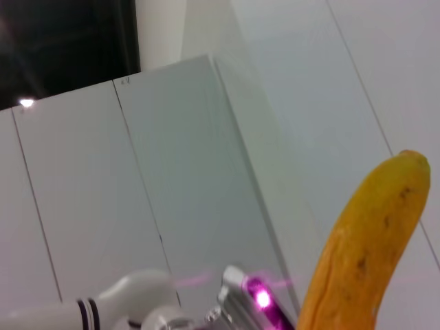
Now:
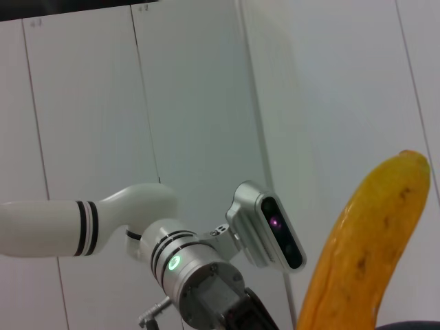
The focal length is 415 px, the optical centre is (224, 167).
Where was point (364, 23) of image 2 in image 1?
[326, 78]
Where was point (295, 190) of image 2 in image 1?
[295, 234]
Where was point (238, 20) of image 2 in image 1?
[215, 78]
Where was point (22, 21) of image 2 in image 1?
[12, 110]
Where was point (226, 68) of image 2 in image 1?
[211, 124]
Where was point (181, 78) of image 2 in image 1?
[170, 140]
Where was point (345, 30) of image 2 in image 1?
[311, 85]
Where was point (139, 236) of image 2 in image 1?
[139, 324]
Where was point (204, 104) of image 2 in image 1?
[195, 161]
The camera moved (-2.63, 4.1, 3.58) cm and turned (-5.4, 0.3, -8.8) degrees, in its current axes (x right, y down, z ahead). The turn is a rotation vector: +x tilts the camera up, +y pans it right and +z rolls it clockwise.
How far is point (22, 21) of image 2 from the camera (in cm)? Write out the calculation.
Match in image 1: (12, 110)
Lens distortion: small
Without the rotation = (12, 110) rotated by (5.4, -0.3, 8.8) degrees = (19, 36)
Shift in y = 36 - 21 = 15 px
Pixels from centre = 36 - 167 = -131 px
Depth = (focal length * move down - pixels from centre * move ahead) / shift = (415 * 4.1 - (-131) * 3.58) / 15 = (1701.5 - (-468.98)) / 15 = 2170.48 / 15 = 144.7 cm
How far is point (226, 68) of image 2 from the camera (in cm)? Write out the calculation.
Match in image 1: (211, 124)
Lens distortion: small
Without the rotation = (211, 124) rotated by (5.4, -0.3, 8.8) degrees = (218, 82)
Shift in y = 82 - 68 = 14 px
Pixels from centre = 82 - 167 = -85 px
Depth = (focal length * move down - pixels from centre * move ahead) / shift = (415 * 4.1 - (-85) * 3.58) / 14 = (1701.5 - (-304.3)) / 14 = 2005.8 / 14 = 143.3 cm
